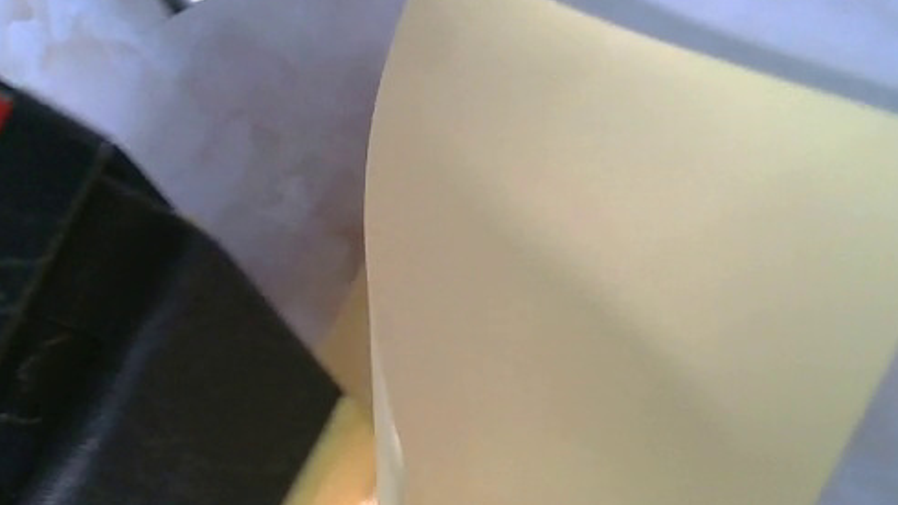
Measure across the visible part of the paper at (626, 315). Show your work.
Real size ≈ 10.1 cm
Endpoints: (368, 194), (855, 424)
Size in pixels = √((855 - 368)² + (424 - 194)²) = 539 px
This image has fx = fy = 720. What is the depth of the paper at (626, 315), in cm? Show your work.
Distance from the camera = focal length × real size / size in pixels = 720 × 10.1 / 539 = 13.5 cm
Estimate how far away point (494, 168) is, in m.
0.15
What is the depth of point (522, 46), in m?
0.15
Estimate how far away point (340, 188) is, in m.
0.16
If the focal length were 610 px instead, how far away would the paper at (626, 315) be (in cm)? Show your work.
Distance from the camera = focal length × real size / size in pixels = 610 × 10.1 / 539 = 11.4 cm
